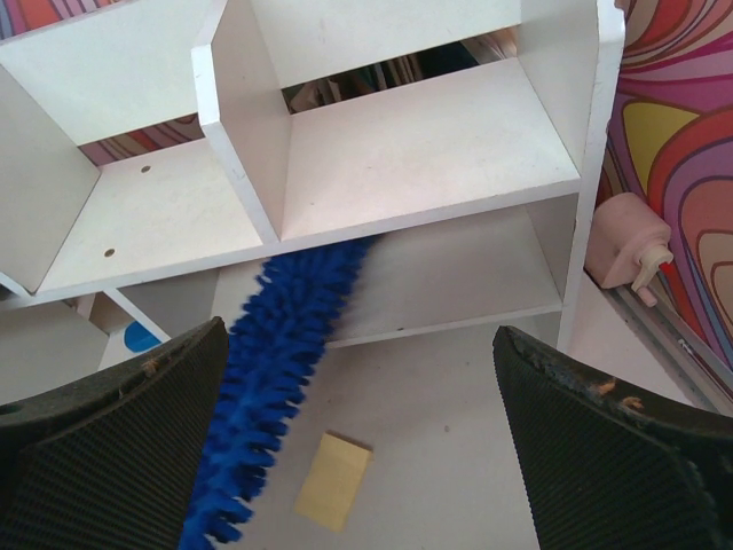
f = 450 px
Straight-line distance, the spot at pixel (543,435) to the spot at pixel (535,446) (cm)? -> 0.6
i need the depth for the spot at pixel (535,446)
[cm] -> 11.3
Now find how far the spot at pixel (360,405) is from the spot at pixel (120,253). [cm] -> 27.4
is the spot at pixel (155,25) closer than 17 cm to the camera
True or false? -> false
